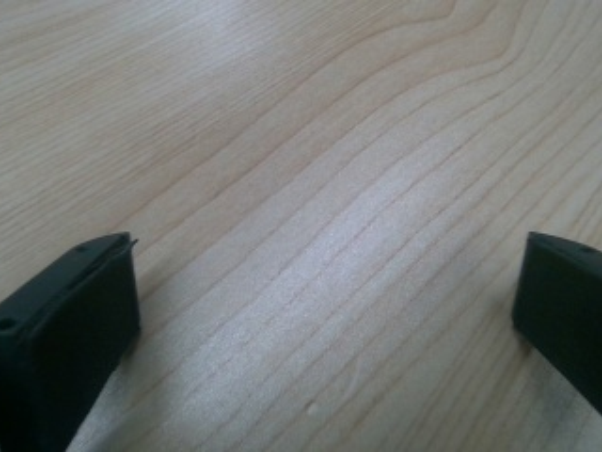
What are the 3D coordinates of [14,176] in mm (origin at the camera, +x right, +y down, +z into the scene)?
(-82, -14, 111)

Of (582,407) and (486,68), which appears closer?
(582,407)

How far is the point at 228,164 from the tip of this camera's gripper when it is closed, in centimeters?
3.5

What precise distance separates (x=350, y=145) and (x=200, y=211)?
47mm

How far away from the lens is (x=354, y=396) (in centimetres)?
8.9

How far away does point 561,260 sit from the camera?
2.94 inches

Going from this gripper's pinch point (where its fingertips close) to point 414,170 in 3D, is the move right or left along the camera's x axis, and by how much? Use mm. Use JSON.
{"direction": "right", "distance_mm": 27}

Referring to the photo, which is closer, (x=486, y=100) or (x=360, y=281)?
(x=360, y=281)

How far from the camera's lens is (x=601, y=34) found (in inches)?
5.68

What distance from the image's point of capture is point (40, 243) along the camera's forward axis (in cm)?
10.3

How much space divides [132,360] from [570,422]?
9.6 cm

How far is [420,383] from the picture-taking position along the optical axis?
91 mm

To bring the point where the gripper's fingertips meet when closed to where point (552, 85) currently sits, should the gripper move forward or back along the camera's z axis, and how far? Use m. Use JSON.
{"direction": "forward", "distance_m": 0.020}

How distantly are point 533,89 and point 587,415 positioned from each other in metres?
0.094

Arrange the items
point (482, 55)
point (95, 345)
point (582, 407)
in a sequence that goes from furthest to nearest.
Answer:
1. point (482, 55)
2. point (582, 407)
3. point (95, 345)

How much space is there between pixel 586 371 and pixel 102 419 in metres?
0.094

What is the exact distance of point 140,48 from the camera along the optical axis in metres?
0.135

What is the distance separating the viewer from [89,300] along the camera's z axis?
65 millimetres

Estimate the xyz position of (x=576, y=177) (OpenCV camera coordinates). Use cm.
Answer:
(7.7, -1.3, 11.8)

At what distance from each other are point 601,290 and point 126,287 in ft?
0.270

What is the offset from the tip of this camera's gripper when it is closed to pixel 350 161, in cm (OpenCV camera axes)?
(1.0, -2.5, 0.4)

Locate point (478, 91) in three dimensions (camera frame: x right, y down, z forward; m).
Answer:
(0.056, -0.042, 0.131)

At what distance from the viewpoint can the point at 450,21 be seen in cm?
14.5

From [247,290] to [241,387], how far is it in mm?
22

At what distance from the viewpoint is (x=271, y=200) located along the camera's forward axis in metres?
0.111

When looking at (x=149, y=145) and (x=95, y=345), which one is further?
(x=149, y=145)

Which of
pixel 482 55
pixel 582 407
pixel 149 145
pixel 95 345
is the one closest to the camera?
pixel 95 345
